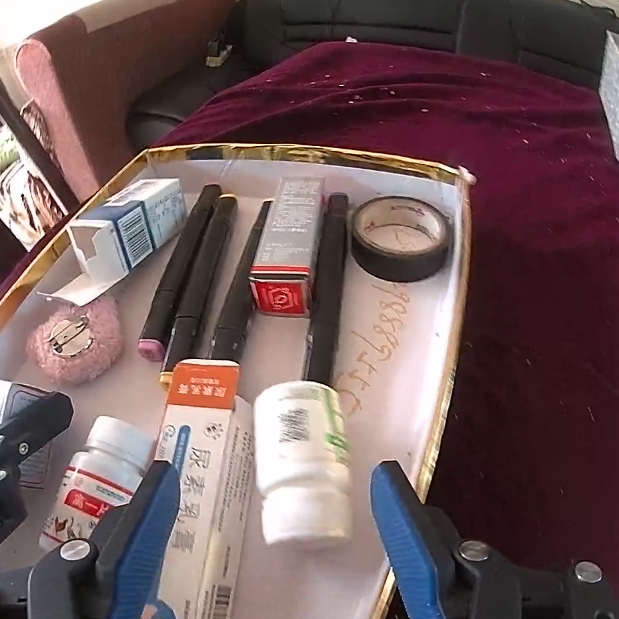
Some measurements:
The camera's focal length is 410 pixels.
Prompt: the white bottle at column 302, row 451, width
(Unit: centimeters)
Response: 3.2 cm

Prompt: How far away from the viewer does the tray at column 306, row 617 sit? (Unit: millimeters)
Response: 132 mm

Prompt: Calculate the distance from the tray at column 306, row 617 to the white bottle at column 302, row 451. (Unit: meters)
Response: 0.064 m

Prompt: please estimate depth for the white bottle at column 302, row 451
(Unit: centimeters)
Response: 13.7 cm

